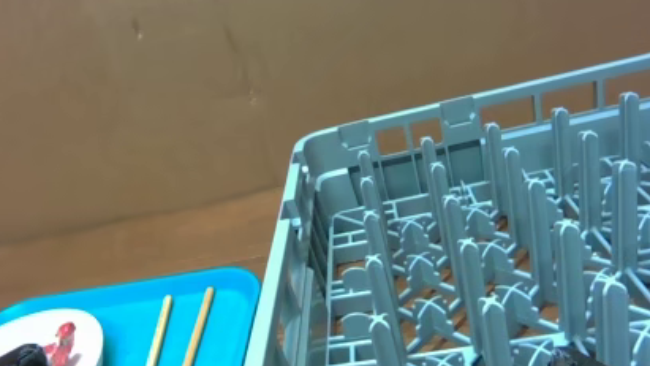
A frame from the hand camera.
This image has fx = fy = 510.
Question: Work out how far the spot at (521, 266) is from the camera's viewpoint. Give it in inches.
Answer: 15.3in

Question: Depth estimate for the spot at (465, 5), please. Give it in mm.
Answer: 534mm

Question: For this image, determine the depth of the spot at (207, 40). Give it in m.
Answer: 0.565m

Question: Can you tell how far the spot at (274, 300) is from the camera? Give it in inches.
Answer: 10.5in

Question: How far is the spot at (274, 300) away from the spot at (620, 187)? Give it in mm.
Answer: 224mm

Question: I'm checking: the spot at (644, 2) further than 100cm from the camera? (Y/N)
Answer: N

